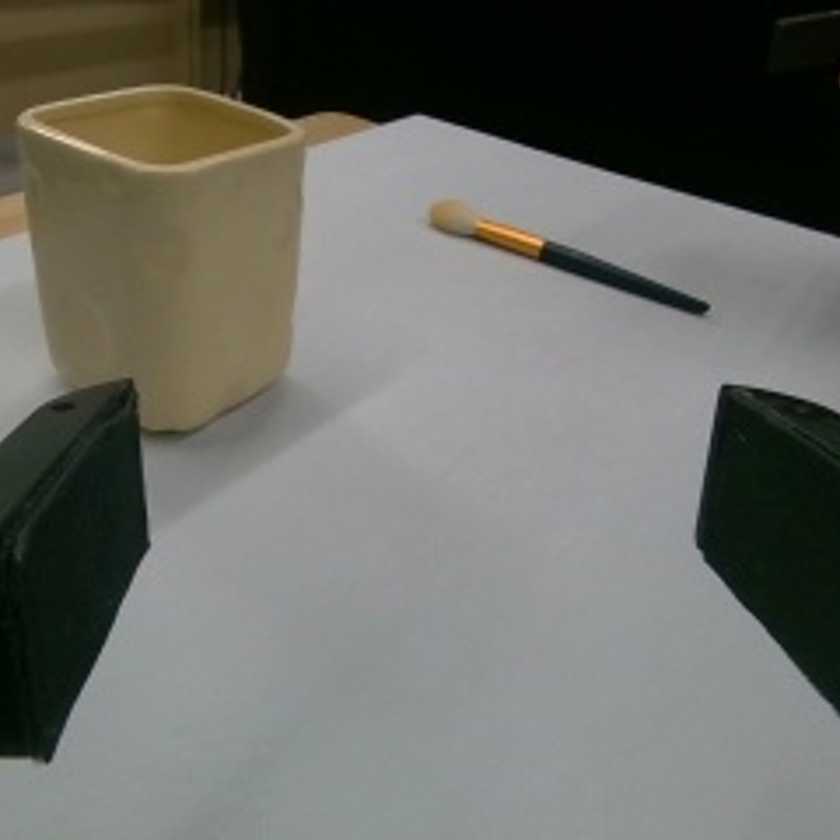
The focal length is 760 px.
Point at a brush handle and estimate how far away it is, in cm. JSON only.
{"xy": [565, 257], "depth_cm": 46.7}
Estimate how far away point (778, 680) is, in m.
0.241
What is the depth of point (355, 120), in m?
0.741
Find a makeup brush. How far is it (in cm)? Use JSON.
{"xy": [456, 218], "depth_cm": 49.5}
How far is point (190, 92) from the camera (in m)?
0.311
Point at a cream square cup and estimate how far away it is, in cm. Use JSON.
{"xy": [204, 281], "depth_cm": 26.7}
